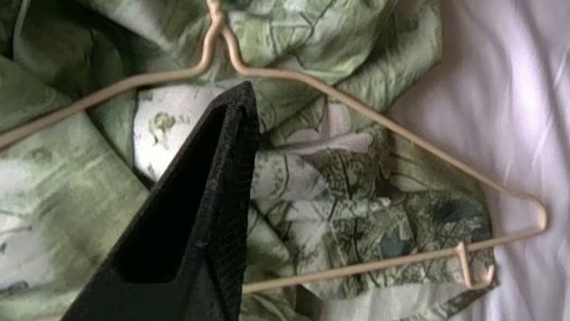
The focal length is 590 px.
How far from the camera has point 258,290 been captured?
0.290 m

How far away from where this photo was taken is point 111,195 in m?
0.245

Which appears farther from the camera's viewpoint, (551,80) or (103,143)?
(551,80)

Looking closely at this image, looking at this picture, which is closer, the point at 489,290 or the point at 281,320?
the point at 281,320

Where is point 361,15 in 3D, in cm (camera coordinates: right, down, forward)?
(3.5, -6.6, 26.1)

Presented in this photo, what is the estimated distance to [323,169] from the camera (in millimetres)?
263

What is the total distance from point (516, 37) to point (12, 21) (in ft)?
0.870

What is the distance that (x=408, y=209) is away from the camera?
0.314 metres

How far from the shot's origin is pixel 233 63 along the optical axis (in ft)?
0.880

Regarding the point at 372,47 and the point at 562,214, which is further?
the point at 562,214

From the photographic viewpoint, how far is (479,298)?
340mm

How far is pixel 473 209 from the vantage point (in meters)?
0.326

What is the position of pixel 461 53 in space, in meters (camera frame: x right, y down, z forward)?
(0.104, -0.064, 0.332)

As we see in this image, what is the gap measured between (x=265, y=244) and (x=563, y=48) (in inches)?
8.80

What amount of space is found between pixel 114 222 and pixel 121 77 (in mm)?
60

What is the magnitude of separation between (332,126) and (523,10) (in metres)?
0.154

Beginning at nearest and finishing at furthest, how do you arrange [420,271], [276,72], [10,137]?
[10,137]
[276,72]
[420,271]

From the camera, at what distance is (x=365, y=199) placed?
0.296m

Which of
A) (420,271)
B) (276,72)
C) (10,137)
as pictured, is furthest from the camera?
(420,271)

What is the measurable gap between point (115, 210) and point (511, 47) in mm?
240

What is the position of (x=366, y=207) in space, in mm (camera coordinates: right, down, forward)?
(42, 23, 296)

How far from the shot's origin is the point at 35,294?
10.04 inches

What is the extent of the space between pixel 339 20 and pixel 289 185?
3.04 inches
